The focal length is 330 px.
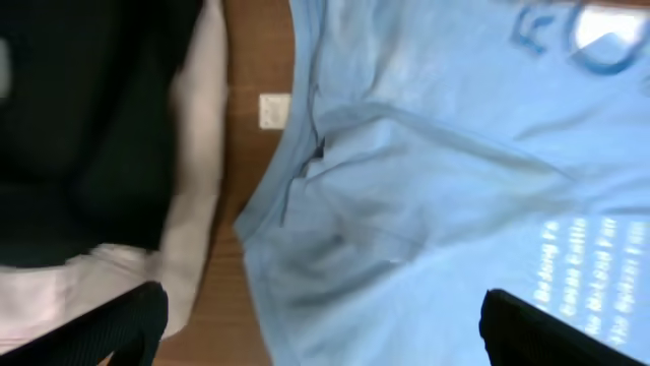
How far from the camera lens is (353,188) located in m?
0.262

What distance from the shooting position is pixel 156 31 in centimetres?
17.7

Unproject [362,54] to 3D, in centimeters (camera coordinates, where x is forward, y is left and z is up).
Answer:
(25.3, -2.7, 9.9)

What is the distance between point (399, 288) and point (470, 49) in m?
0.193

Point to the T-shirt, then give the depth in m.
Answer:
(428,183), 0.257 m

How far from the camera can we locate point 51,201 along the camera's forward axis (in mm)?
151

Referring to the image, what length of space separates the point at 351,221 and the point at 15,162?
20.1cm

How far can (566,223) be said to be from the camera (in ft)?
0.828

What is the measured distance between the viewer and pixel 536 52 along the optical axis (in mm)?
243

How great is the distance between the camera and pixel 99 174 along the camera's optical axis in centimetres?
15.9

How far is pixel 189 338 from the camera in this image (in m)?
0.283

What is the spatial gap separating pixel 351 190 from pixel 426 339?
13.6 cm

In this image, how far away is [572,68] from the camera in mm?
242

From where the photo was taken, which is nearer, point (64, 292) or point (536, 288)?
point (64, 292)

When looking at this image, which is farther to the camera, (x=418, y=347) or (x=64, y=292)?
(x=418, y=347)

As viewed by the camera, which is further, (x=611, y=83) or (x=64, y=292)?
(x=611, y=83)

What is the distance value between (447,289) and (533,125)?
5.62 inches

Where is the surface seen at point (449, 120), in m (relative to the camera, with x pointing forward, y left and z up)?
(0.252, -0.094, 0.049)
